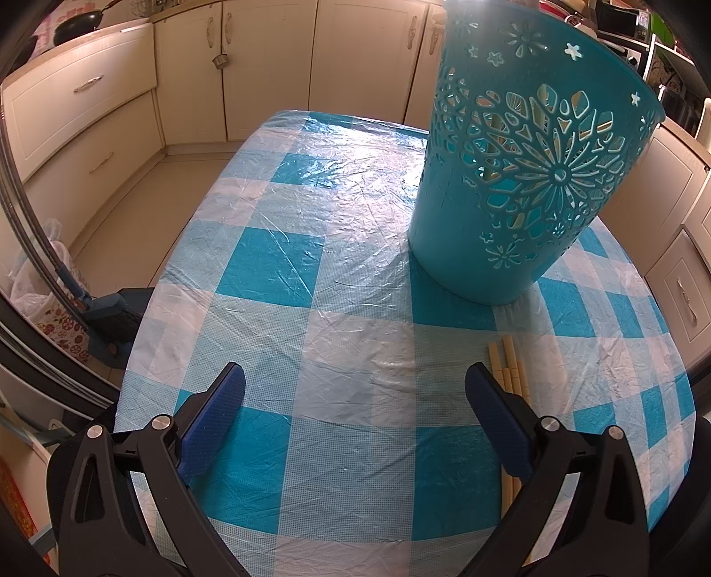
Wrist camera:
the spot at pixel (293, 258) distance from lens: 16.3 centimetres.
the spot at pixel (361, 518) camera depth: 8.3 centimetres.
the spot at pixel (255, 448) observed depth: 9.7 centimetres.
proximity winner the spot at pixel (509, 131) vs the spot at pixel (125, 310): The spot at pixel (509, 131).
est. distance the spot at pixel (293, 258) to the spot at pixel (255, 448): 10.9 centimetres.
the spot at pixel (220, 94) distance from viewpoint: 80.8 centimetres.
sensor-to-spot at pixel (460, 501) distance: 8.9 centimetres.
